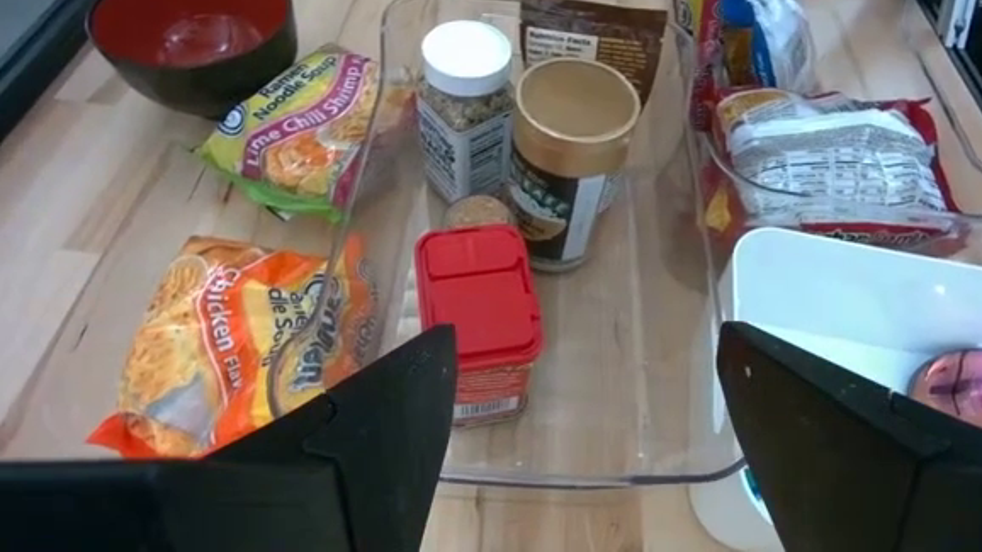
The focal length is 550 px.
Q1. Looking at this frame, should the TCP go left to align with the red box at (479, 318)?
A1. yes

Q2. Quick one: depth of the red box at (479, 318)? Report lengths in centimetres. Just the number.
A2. 22.4

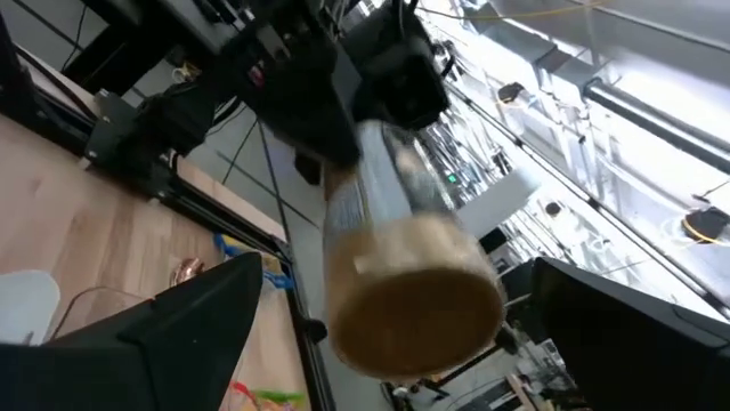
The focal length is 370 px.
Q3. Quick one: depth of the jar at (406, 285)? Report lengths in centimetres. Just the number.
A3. 11.9

